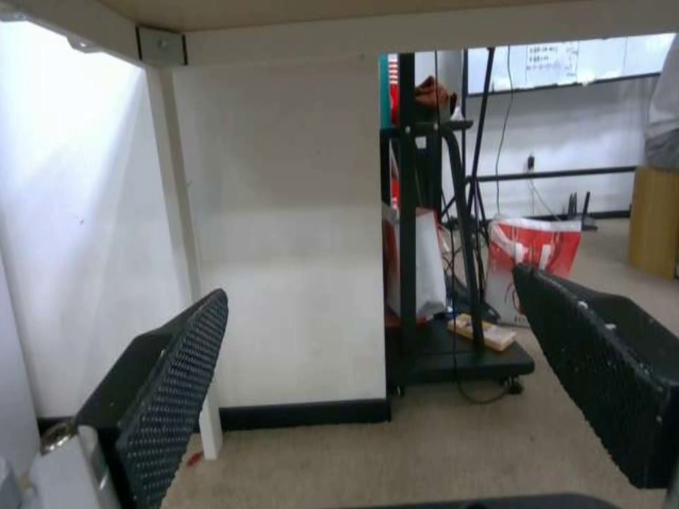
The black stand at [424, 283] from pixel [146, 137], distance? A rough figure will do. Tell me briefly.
Approximately 79 cm.

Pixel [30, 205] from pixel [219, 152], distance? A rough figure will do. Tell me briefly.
Approximately 47 cm.

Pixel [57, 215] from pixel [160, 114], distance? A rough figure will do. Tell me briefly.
Approximately 39 cm.

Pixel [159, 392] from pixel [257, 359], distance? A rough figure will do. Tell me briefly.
Approximately 83 cm.

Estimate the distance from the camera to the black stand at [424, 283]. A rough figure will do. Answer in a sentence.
It's 105 cm away.

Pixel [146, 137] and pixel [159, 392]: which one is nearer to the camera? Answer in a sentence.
Pixel [159, 392] is nearer.

